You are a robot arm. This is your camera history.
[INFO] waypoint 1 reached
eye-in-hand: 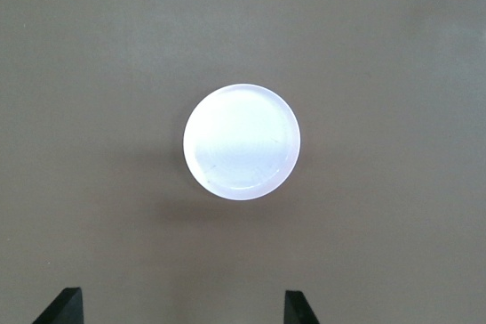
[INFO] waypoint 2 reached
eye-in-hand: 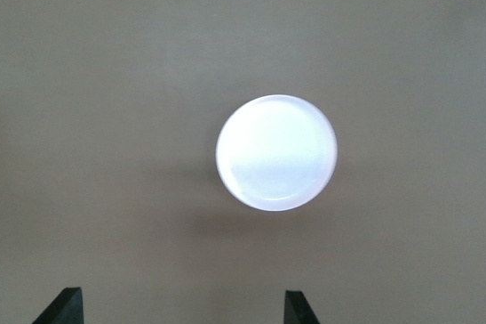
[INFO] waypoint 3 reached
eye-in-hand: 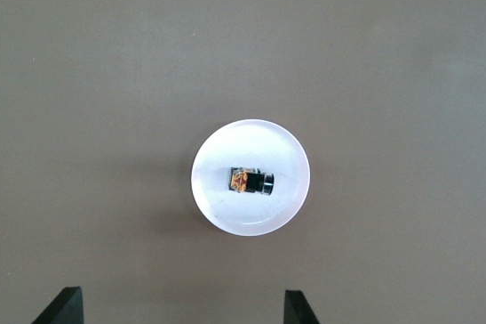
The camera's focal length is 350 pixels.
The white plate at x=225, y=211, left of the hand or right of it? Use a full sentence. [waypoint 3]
To reach the white plate at x=225, y=211, the hand has to go right.
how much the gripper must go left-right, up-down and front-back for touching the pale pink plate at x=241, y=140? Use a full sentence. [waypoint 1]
The move that takes the tool tip to the pale pink plate at x=241, y=140, in its own frame, is 6.6 centimeters right, 6.7 centimeters up and 40.3 centimeters forward.
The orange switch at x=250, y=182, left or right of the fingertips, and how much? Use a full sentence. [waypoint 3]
Laterally, the orange switch at x=250, y=182 lies away from the gripper tips by 7.8 centimeters right.
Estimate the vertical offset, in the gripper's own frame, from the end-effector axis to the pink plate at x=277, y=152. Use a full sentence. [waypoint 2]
The up/down offset of the pink plate at x=277, y=152 from the tool axis, in the end effector's frame, is 4.7 centimeters up.
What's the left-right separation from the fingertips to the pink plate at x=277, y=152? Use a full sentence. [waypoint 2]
The lateral offset of the pink plate at x=277, y=152 from the gripper fingertips is 12.5 centimeters right.
